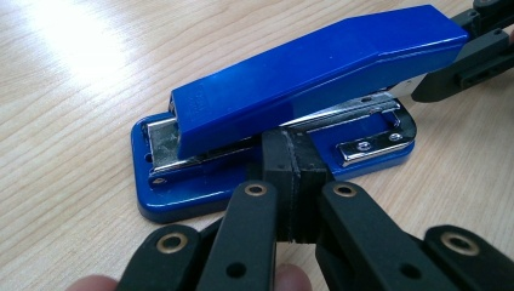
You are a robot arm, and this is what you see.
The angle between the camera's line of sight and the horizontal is 55 deg.
